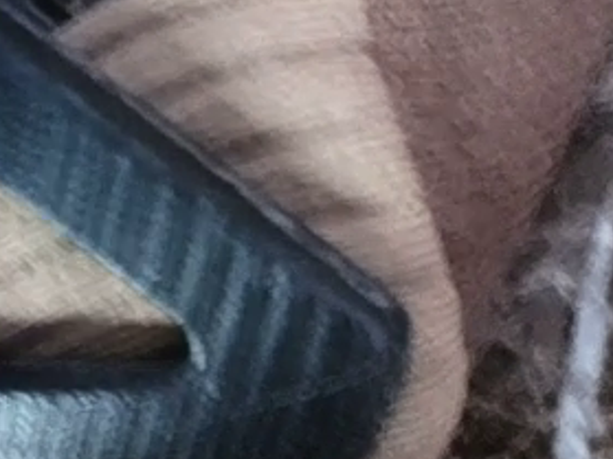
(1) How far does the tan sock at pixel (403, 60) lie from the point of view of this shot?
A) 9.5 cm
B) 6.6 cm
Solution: B)
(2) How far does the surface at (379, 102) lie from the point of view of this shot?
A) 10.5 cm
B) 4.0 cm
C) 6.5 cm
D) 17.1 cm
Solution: C)
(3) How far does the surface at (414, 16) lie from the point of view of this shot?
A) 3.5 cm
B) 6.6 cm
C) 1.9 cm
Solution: B)
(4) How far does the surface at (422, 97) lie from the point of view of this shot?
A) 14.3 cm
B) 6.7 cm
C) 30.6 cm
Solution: B)
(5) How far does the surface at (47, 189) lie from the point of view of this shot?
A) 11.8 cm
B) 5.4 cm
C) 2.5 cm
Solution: B)
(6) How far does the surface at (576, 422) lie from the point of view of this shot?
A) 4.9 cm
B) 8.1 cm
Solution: B)
